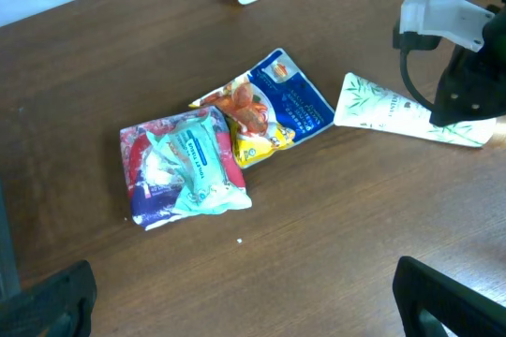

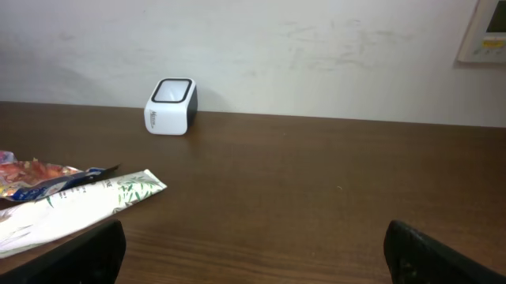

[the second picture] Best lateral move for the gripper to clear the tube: right.
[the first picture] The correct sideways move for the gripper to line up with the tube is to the right.
